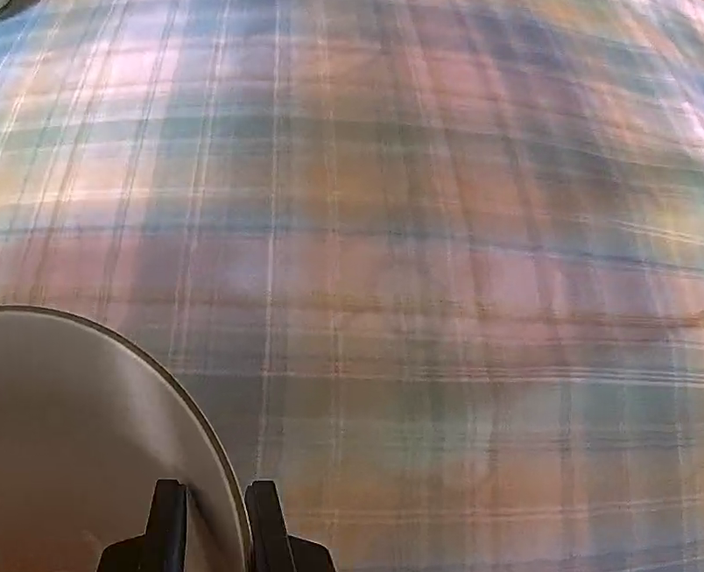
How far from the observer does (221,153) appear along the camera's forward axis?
227 mm

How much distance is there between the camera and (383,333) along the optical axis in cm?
19.5

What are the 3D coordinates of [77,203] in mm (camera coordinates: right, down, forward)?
(-114, -38, 206)

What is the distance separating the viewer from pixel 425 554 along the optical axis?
15.9cm

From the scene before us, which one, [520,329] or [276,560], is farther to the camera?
[520,329]

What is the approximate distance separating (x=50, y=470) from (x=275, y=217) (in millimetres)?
130

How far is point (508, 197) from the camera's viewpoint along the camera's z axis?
9.28 inches

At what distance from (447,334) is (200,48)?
0.195 m

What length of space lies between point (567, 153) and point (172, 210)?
0.639 ft

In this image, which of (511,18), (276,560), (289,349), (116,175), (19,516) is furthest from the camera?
(511,18)

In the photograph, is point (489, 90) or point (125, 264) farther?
point (489, 90)

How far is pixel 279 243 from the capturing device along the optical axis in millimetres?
207

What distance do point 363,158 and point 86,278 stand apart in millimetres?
128

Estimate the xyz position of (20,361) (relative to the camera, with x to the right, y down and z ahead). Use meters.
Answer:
(-0.076, 0.016, 0.107)

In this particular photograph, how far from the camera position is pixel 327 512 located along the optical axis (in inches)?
6.33

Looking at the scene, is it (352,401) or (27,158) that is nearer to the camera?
(352,401)

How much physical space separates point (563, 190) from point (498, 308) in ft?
0.264

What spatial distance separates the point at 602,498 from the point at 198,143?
0.221m

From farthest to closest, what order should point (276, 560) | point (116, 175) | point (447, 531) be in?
point (116, 175)
point (447, 531)
point (276, 560)

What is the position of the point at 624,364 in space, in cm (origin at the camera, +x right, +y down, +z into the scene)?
(11.6, 2.7, 20.4)

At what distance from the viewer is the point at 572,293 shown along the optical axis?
21.6 cm

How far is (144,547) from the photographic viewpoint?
0.265 feet

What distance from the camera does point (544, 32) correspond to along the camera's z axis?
31.7 cm
